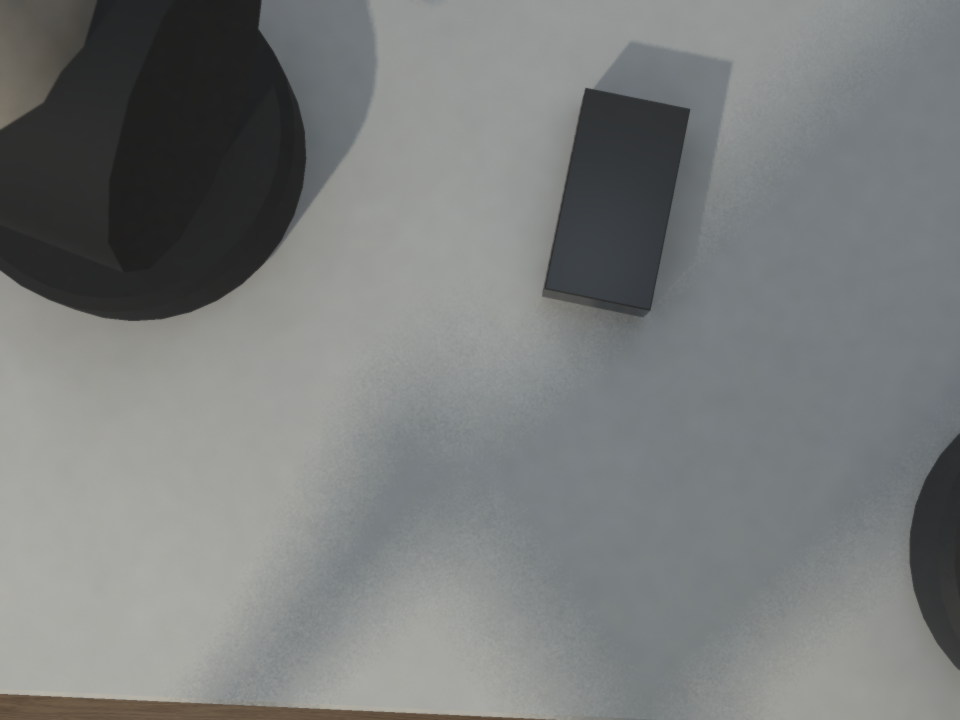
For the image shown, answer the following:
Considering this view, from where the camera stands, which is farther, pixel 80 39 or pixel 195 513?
pixel 195 513

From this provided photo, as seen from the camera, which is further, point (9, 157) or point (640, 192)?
point (640, 192)

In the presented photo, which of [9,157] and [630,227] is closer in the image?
[9,157]

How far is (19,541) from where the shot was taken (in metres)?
0.439

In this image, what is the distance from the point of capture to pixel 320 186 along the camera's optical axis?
44.9 cm

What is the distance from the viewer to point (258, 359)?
1.456 feet

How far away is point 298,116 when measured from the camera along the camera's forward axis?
434 millimetres

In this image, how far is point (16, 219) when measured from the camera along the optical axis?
0.315 m

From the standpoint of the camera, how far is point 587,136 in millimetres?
429

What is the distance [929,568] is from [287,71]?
27.9cm

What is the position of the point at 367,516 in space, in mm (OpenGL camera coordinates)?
(-39, -54, -439)

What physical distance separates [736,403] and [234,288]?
180mm

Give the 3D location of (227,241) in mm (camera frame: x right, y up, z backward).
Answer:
(-82, 39, -412)

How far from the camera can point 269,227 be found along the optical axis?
1.373 ft

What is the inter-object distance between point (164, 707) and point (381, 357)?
0.918m

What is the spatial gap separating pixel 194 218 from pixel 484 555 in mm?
151

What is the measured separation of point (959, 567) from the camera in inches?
15.85

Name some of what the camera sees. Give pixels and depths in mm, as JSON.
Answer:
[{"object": "block", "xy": [616, 203], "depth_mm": 427}]
